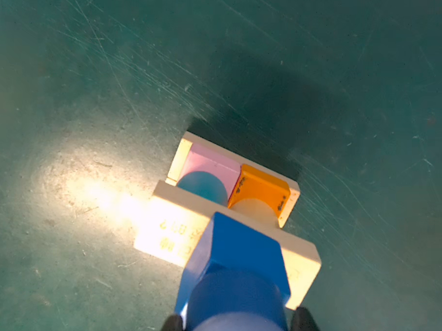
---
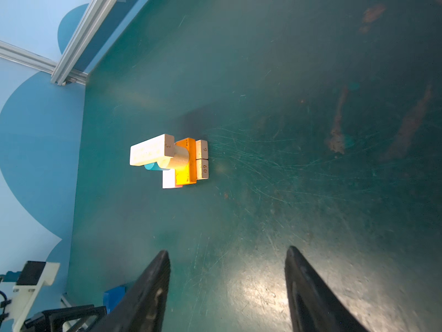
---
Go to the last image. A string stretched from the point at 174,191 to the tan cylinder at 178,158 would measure 3.6 inches.
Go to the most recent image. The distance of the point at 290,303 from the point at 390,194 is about 4.4 inches.
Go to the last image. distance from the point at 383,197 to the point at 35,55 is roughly 36.6 inches
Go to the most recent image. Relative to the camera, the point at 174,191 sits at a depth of 12.1 inches.
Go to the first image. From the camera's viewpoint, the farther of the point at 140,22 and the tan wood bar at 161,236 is the point at 140,22.
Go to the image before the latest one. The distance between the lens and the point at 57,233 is 8.9 inches.
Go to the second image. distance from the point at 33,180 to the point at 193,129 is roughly 25.2 inches
